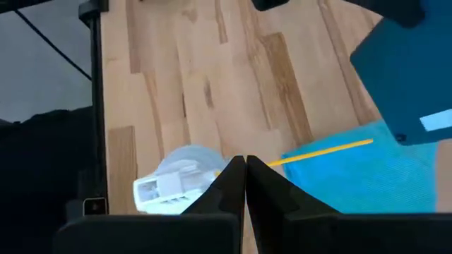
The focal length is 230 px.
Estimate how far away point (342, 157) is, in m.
0.302
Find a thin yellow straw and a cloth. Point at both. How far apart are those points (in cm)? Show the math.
Thin yellow straw: pixel (321, 153), depth ≈ 30.6 cm
Cloth: pixel (373, 179), depth ≈ 29.1 cm
Offset across the image ≈ 6.9 cm
Depth offset = 30.6 − 29.1 = 1.5 cm
Distance = √(offset across the image² + depth offset²) = √(6.9² + 1.5²) = 7.1 cm
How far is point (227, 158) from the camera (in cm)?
32.3
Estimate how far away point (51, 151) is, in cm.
42.2
